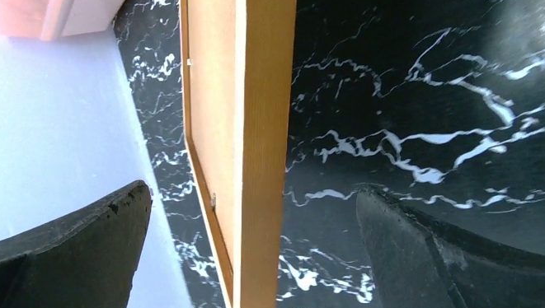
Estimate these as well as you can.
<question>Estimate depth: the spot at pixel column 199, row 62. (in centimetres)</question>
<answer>Roughly 36.3cm from the viewpoint.</answer>
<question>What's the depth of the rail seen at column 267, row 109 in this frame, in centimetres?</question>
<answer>Its depth is about 14.4cm.</answer>
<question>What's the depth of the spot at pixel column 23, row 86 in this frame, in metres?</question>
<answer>Maybe 0.578m.</answer>
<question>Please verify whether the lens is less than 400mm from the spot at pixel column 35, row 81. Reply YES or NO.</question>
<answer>NO.</answer>
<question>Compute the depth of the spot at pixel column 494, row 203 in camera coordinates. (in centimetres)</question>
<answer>Depth: 22.8cm.</answer>
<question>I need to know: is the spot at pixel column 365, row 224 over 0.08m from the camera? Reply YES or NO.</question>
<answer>YES.</answer>
